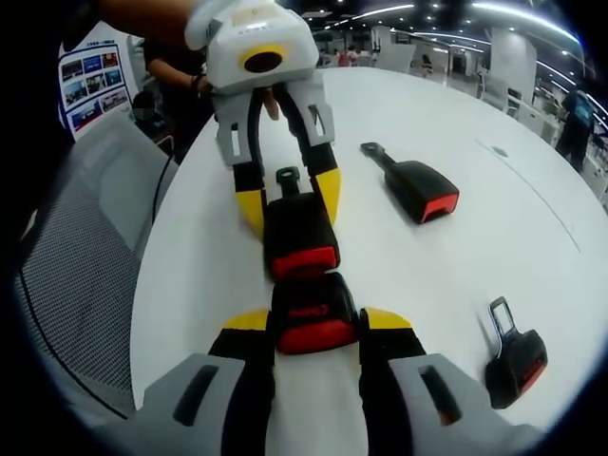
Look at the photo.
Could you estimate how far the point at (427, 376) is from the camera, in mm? I'd estimate 47 mm.
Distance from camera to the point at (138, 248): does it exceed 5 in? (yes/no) Yes.
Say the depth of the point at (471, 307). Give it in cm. Its depth is about 10 cm.
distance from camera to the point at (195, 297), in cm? 14 cm, roughly.
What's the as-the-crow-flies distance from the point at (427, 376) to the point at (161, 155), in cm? 46 cm or so.
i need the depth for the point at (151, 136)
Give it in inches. About 50 in.
